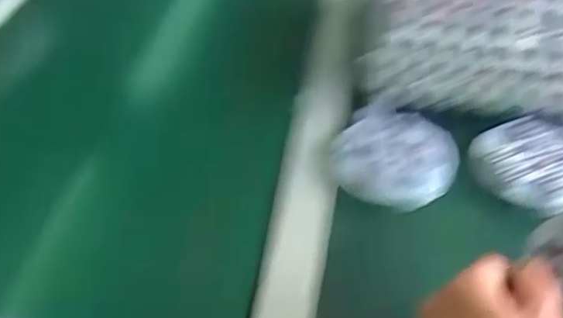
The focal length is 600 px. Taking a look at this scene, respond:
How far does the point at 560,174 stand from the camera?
0.540m

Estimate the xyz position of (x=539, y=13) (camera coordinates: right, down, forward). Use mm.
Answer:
(266, -150, 612)

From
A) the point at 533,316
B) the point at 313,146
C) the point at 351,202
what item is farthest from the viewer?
the point at 313,146

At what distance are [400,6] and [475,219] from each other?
23.1 cm

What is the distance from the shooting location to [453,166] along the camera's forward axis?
54.5cm

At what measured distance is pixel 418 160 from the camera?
54.7cm

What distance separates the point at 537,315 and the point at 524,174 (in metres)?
0.222

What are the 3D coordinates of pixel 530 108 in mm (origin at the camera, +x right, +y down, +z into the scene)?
(251, -50, 600)

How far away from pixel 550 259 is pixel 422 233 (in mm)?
140

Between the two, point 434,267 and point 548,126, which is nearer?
point 434,267

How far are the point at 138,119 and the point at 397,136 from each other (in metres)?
1.152

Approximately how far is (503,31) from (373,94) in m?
0.141

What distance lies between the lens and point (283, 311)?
0.467 meters

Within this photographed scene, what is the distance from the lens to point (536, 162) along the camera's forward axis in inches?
21.57

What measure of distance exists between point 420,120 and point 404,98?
44 mm

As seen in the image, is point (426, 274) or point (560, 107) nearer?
point (426, 274)

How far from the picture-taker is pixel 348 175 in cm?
53.9

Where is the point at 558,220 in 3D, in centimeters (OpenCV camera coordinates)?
(18.9, 4.2, 40.8)

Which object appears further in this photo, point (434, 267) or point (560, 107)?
point (560, 107)

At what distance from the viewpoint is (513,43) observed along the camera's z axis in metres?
0.584

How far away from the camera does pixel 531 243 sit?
0.404m

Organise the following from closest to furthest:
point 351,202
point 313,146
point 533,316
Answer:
point 533,316, point 351,202, point 313,146

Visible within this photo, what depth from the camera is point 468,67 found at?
0.585m
